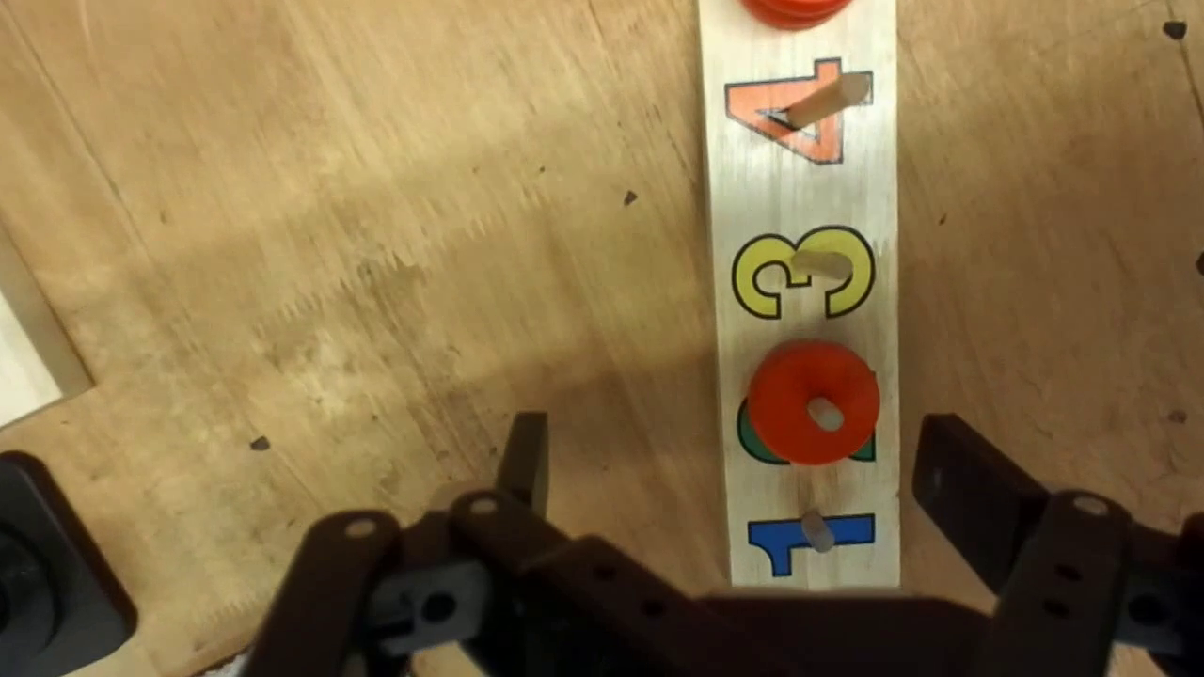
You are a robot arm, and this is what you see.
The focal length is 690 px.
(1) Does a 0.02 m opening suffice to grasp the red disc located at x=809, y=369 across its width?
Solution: no
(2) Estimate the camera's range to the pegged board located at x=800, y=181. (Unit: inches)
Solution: The depth is 8.0 in.
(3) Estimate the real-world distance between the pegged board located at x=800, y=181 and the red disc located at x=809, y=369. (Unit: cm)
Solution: They're about 5.6 cm apart.
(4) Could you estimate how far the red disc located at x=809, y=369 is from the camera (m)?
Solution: Close to 0.195 m.
